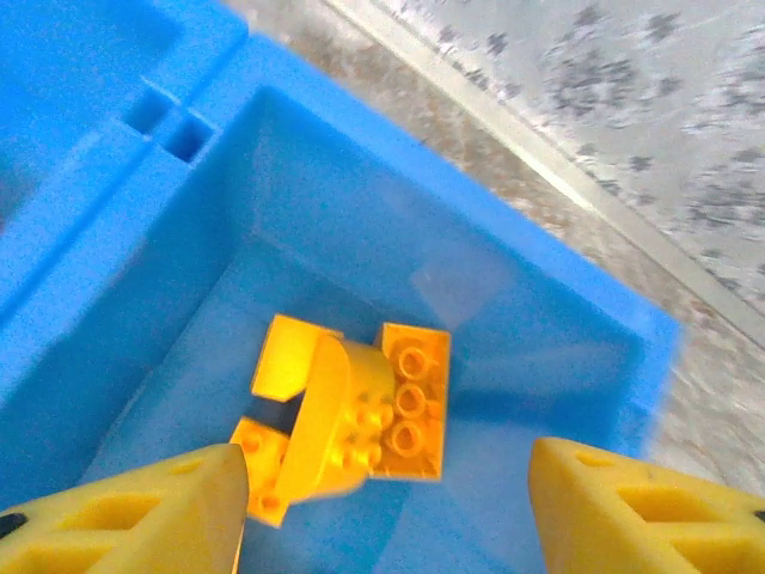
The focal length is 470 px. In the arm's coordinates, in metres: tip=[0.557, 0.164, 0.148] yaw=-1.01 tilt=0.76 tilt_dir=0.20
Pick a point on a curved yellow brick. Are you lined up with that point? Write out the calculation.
Curved yellow brick: pixel (335, 419)
Where the gripper would land if lowered straight down: (316, 443)
Offset right in the picture ≈ 0.006 m
Offset up in the picture ≈ 0.008 m
Picture right, in the arm's axes = (cos(yaw), sin(yaw)) = (cos(-1.01), sin(-1.01)) = (0.532, -0.847)
Picture up, in the arm's axes = (-sin(yaw), cos(yaw)) = (0.847, 0.532)
Move = offset right * picture right + offset up * picture up = 0.006 * (0.532, -0.847) + 0.008 * (0.847, 0.532) = (0.010, -0.001) m
New position = tip + move = (0.557, 0.164) + (0.010, -0.001) = (0.567, 0.163) m
Length of the move = sqrt(0.010^2 + (-0.001)^2) = 0.010 m
Lined up (within 0.02 m)? 0.010 < 0.02, so yes
